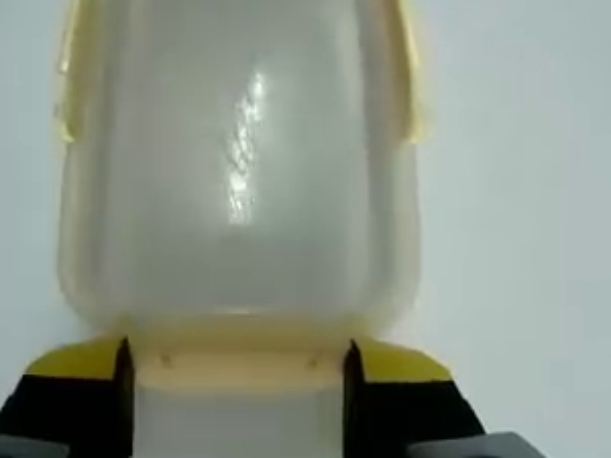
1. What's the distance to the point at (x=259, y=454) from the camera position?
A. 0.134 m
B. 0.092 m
A
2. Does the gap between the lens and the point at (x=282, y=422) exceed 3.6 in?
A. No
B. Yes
B
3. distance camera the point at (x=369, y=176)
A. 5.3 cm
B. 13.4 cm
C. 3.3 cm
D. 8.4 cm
B
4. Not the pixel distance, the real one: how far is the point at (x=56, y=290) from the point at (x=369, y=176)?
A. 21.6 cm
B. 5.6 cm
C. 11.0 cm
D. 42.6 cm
C
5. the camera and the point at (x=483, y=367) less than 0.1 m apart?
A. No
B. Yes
A
